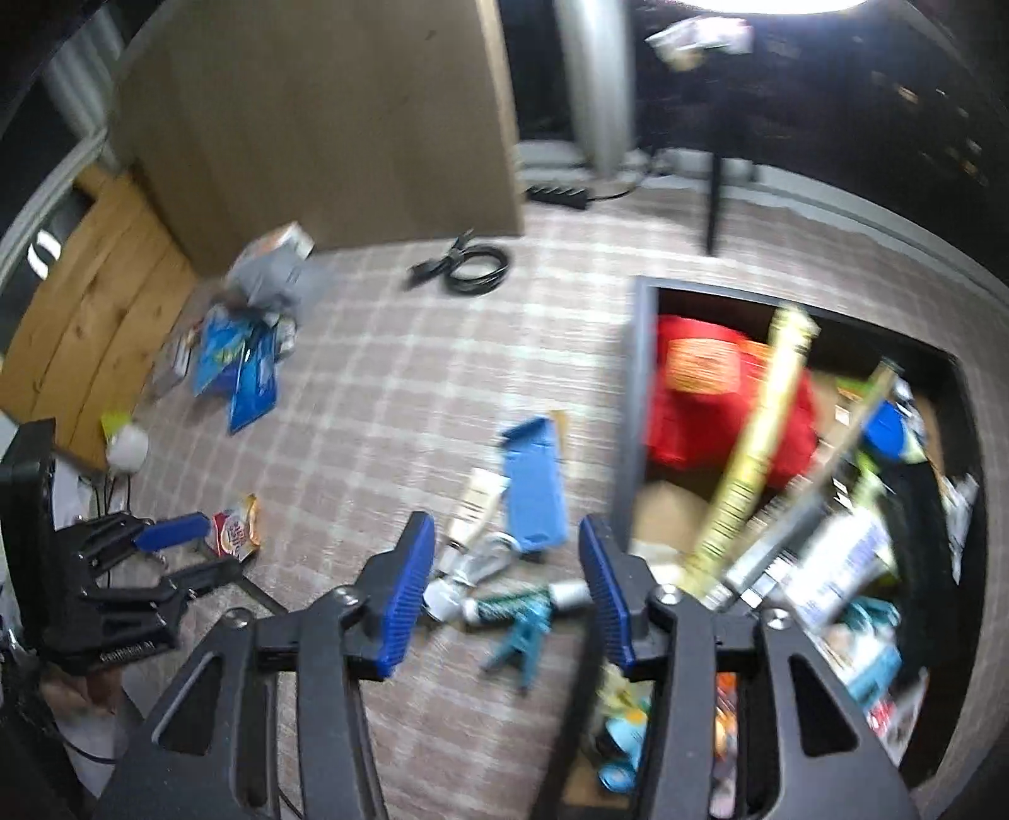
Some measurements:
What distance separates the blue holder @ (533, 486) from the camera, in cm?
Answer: 22 cm
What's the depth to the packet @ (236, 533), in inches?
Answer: 10 in
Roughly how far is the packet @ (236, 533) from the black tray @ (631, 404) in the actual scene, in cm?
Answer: 31 cm
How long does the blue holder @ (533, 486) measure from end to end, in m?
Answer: 0.08 m
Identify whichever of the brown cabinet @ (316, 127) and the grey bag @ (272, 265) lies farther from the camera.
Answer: the grey bag
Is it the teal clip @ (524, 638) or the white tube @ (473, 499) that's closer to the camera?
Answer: the teal clip
